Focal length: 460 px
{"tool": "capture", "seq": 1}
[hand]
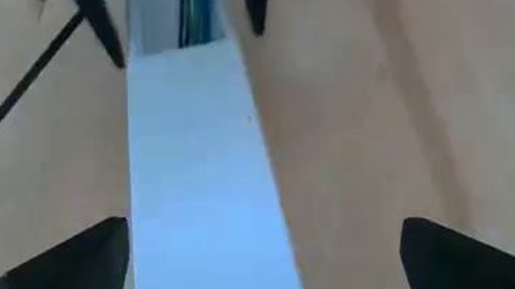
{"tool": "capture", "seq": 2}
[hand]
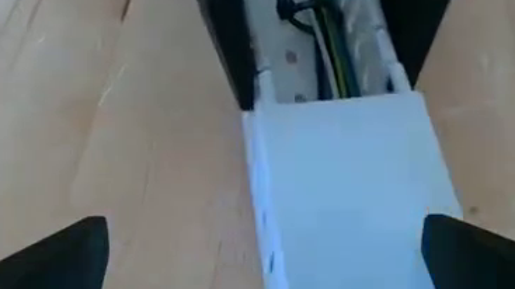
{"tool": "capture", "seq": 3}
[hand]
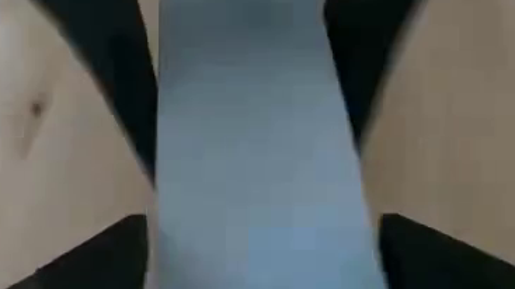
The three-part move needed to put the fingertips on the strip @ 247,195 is 6mm left, 10mm up and 6mm forward.
